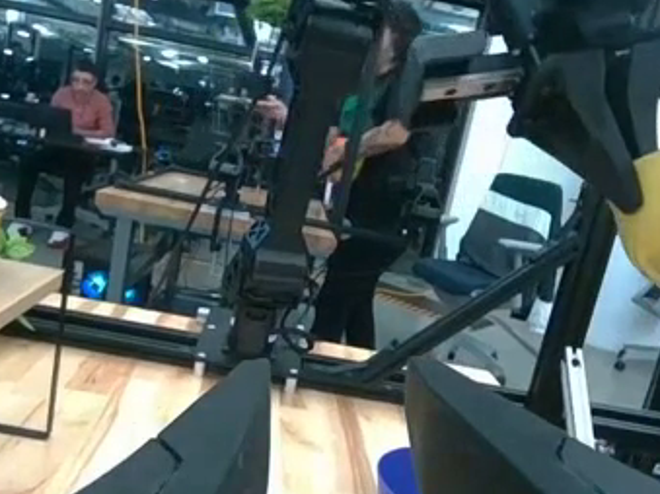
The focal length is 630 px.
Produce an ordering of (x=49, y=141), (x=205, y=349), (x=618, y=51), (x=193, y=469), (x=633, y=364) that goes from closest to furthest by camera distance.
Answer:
(x=193, y=469), (x=618, y=51), (x=205, y=349), (x=49, y=141), (x=633, y=364)

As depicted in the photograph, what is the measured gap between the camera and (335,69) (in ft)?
2.08

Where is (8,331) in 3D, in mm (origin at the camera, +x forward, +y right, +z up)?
(733, -390, -103)

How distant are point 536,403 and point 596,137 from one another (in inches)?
22.23

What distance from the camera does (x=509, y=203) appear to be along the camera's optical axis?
12.401ft

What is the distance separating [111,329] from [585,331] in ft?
1.93

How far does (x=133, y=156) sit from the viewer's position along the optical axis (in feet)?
11.78

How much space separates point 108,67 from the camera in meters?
3.89

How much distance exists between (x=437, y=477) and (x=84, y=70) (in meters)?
4.25

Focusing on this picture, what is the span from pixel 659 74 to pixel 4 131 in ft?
12.60

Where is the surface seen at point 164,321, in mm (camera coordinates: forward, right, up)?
(867, -233, -105)

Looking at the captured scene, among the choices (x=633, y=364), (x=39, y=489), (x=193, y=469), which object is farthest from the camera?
(x=633, y=364)

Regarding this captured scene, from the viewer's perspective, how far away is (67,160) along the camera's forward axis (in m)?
3.54

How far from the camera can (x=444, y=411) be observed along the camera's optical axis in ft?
0.28

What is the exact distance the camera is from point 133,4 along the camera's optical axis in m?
3.88

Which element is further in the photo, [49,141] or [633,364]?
[633,364]

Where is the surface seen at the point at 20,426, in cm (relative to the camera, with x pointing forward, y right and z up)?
(53.6, -27.7, -16.1)

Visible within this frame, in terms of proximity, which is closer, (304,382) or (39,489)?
(39,489)

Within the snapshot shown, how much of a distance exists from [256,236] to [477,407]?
0.64m

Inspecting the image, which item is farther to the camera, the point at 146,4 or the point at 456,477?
the point at 146,4

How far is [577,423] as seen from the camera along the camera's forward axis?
734 millimetres

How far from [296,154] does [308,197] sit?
0.05 metres

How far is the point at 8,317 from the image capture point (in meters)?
0.40
